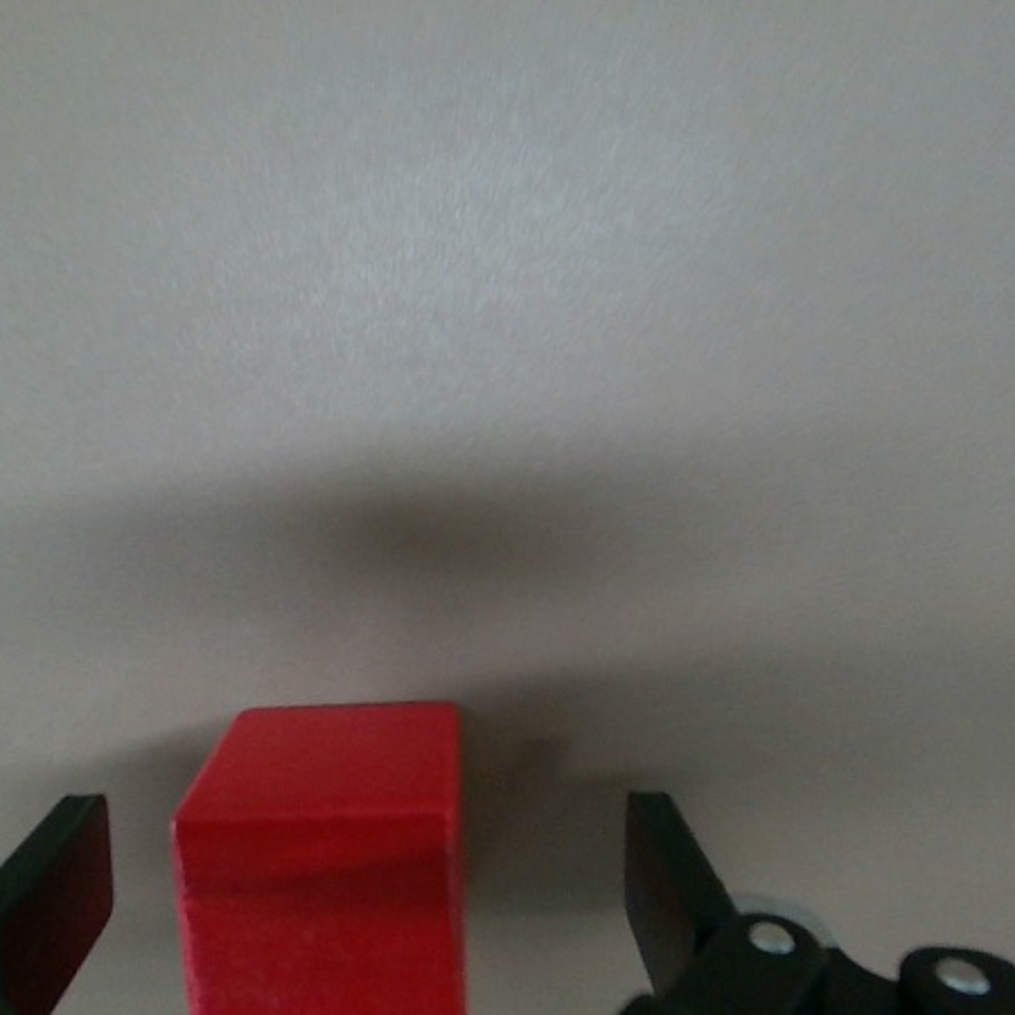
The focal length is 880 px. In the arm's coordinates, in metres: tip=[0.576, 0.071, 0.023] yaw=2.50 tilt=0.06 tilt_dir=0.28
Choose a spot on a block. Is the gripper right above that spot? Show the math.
Block: pixel (323, 858)
Spot straight below the gripper: (369, 814)
Offset right in the picture: about -0.006 m
Offset up in the picture: about 0.003 m
Picture right, in the arm's axes = (cos(yaw), sin(yaw)) = (cos(2.50), sin(2.50)) = (-0.801, 0.598)
Picture up, in the arm's axes = (-sin(yaw), cos(yaw)) = (-0.598, -0.801)
Move = offset right * picture right + offset up * picture up = -0.006 * (-0.801, 0.598) + 0.003 * (-0.598, -0.801) = (0.003, -0.006) m
Goal = tip + move = (0.576, 0.071) + (0.003, -0.006) = (0.579, 0.065) m
Distance to move = sqrt(0.003^2 + (-0.006)^2) = 0.007 m
Lined up (within 0.02 m)? 0.007 < 0.02, so yes
